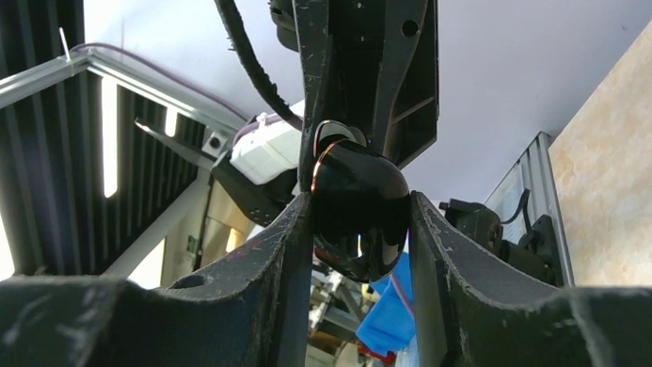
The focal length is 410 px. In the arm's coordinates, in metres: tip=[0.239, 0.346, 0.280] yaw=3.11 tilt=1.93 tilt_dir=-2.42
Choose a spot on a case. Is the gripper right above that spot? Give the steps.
Case: at (358, 183)
Spot straight below the gripper: below the image
Error right in the image ≈ 0.007 m
Error up in the image ≈ -0.018 m (measured in the arm's xy plane; from this camera angle, the point appears above the landing spot)
Image right, in the arm's axes = (cos(yaw), sin(yaw)) = (cos(3.11), sin(3.11)) = (-1.000, 0.032)
Image up, in the arm's axes = (-sin(yaw), cos(yaw)) = (-0.032, -1.000)
Move = error right * image right + error up * image up = 0.007 * (-1.000, 0.032) + (-0.018) * (-0.032, -1.000) = (-0.006, 0.018) m
New position = tip + move = (0.239, 0.346) + (-0.006, 0.018) = (0.233, 0.364) m
Distance to move = sqrt((-0.006)^2 + 0.018^2) = 0.019 m
Lined up (within 0.02 m)? 0.019 < 0.02, so yes
